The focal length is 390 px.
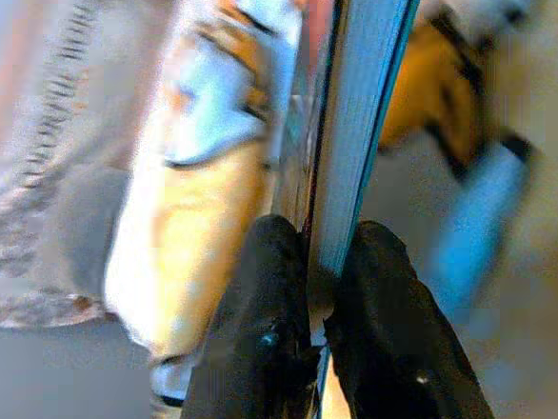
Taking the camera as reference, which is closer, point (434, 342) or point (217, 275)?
point (434, 342)

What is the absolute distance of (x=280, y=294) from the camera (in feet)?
0.21

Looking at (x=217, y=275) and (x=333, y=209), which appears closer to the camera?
(x=333, y=209)

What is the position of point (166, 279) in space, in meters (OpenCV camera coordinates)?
(-0.083, 0.052, 0.289)

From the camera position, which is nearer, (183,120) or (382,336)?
(382,336)

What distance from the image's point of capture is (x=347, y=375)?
0.234 feet

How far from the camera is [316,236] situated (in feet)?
0.23

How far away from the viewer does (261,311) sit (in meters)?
0.06

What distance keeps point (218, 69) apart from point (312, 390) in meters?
0.30

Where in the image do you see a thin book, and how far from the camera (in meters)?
(357,116), 0.060 meters

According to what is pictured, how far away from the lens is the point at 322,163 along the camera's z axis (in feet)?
0.21

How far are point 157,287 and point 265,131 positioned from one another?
147mm

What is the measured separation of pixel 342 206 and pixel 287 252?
1.4cm

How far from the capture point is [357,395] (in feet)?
0.22

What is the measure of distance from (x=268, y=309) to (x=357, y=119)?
34 mm

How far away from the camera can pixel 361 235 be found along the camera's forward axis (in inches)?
3.00

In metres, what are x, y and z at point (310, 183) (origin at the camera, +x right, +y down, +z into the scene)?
(0.006, -0.005, 0.067)

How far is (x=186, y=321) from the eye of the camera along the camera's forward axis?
27.5cm
